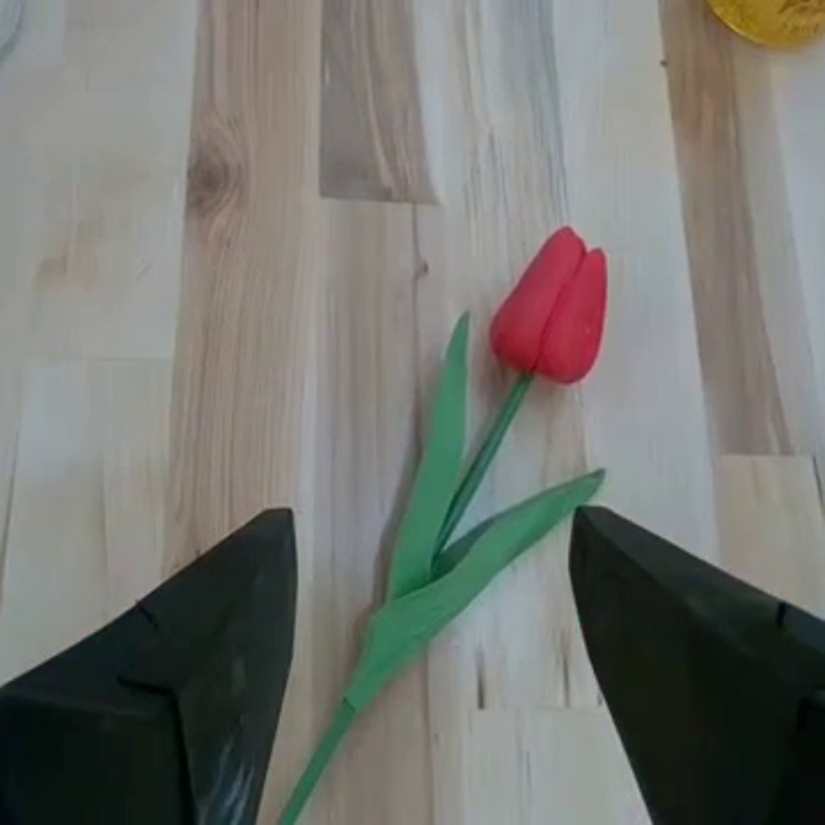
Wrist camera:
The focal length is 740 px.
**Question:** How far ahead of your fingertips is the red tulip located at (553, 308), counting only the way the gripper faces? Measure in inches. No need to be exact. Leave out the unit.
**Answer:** 5

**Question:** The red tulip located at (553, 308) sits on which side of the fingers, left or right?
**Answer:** right

